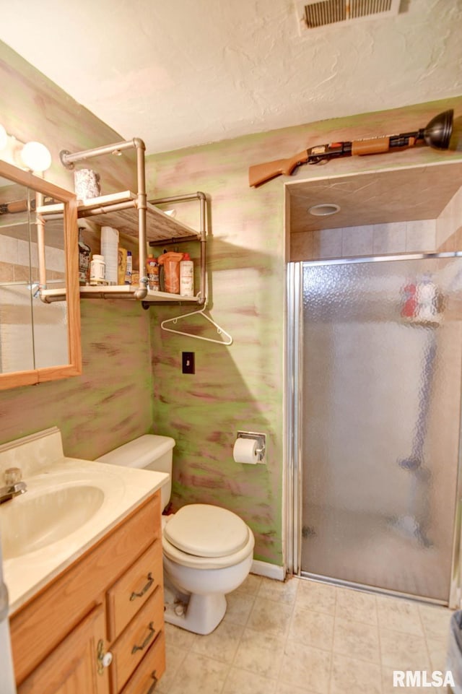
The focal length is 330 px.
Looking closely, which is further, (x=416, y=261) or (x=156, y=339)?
(x=156, y=339)

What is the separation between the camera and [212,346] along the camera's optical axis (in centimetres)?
181

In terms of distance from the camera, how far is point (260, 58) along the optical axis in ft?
3.89

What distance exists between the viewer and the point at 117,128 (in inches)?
62.0

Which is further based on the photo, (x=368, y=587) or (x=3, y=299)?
(x=368, y=587)

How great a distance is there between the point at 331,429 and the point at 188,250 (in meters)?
1.24

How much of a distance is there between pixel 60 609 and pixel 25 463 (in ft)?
1.80

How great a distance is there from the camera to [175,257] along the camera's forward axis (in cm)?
167

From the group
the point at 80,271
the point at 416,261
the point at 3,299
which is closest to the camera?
the point at 3,299

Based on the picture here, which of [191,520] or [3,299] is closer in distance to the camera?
[3,299]

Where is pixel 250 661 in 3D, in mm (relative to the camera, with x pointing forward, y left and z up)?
(1333, -77, -1268)

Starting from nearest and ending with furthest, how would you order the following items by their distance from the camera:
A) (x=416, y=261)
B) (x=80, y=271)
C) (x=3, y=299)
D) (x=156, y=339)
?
(x=3, y=299) → (x=80, y=271) → (x=416, y=261) → (x=156, y=339)

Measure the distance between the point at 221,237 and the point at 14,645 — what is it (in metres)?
1.64

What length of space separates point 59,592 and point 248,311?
4.32 feet

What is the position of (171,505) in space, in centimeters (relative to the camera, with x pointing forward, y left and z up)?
(198, 36, -95)

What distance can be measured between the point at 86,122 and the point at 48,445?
4.48ft

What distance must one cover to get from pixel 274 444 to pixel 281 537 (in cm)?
50

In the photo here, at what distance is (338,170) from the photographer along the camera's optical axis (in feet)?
5.00

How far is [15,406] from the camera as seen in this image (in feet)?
3.75

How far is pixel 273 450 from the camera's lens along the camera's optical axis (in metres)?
1.72

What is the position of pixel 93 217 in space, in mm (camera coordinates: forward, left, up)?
(1405, 586, 550)

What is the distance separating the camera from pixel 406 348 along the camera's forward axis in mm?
1596

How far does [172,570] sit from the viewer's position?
4.53 feet
